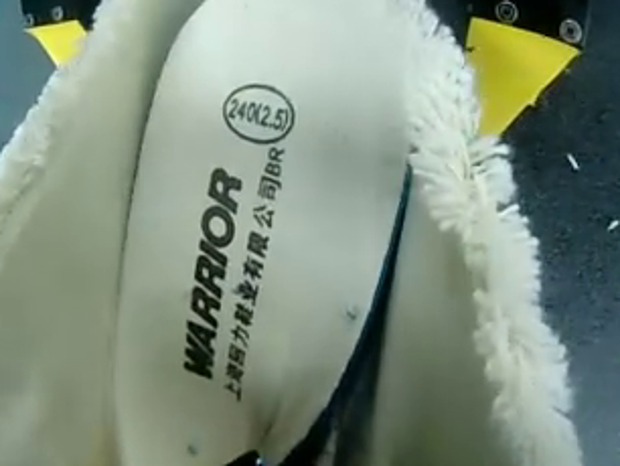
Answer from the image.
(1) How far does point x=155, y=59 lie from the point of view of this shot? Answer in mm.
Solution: About 87 millimeters.
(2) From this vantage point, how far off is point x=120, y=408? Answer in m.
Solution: About 0.09 meters.
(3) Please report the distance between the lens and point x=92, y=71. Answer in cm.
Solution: About 7 centimeters.
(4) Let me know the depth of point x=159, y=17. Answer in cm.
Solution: About 8 centimeters.
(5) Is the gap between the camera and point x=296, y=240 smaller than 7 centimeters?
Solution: No.
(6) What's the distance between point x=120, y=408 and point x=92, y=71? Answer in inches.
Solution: About 3 inches.
